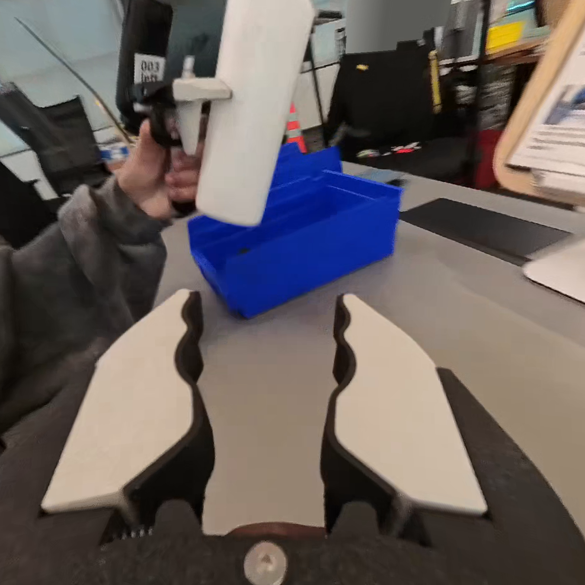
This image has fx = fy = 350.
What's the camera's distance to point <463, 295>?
Its depth is about 18.1 inches.

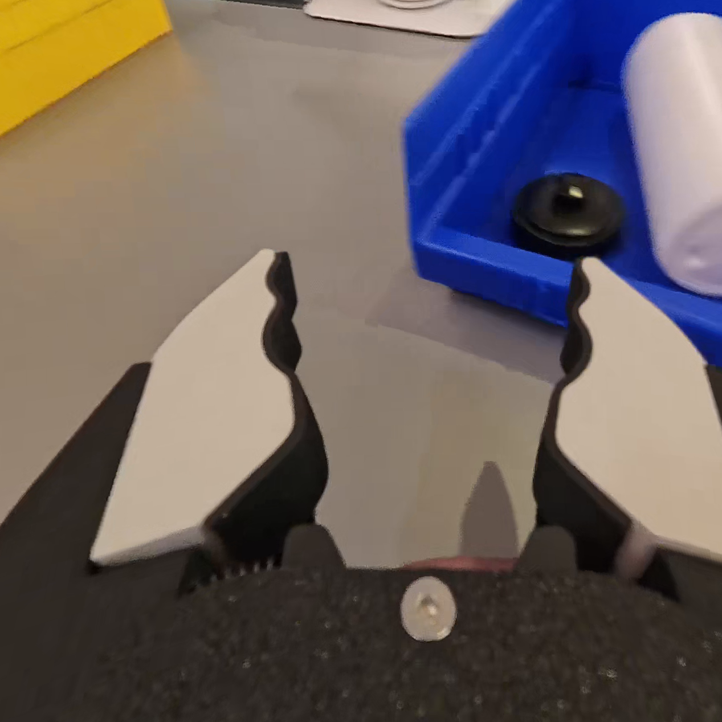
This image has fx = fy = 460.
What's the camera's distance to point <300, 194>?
Its depth is about 12.5 inches.

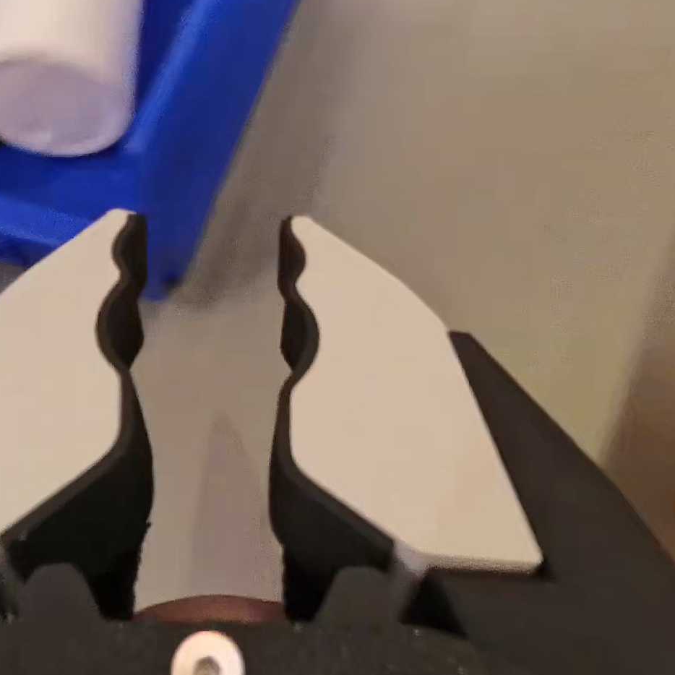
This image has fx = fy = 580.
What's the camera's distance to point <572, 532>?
Its depth is about 2.9 inches.

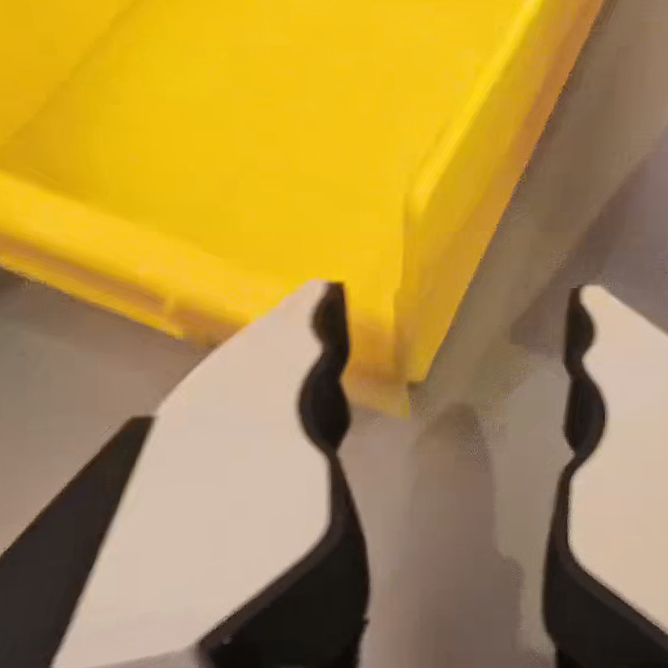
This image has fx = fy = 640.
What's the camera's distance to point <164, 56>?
Its depth is about 11.1 inches.

